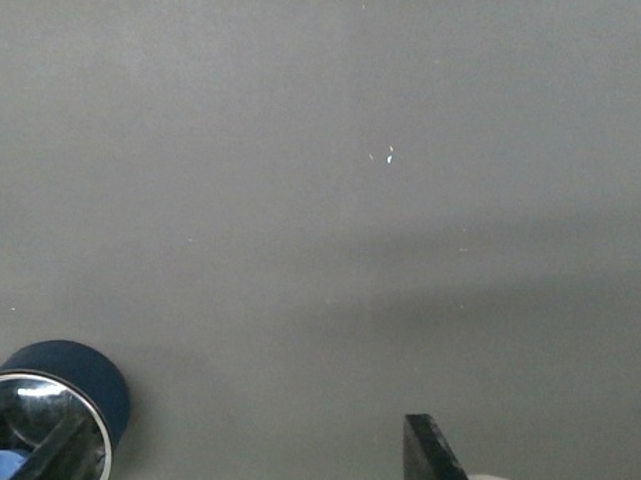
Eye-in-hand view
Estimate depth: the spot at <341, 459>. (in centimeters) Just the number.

64.3

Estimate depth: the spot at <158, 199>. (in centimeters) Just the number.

55.6

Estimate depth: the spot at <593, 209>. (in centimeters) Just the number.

58.1

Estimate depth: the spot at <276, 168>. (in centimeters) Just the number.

55.4

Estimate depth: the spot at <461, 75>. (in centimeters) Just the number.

54.0

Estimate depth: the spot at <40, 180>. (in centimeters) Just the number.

54.4

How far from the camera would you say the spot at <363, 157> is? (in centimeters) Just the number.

55.6

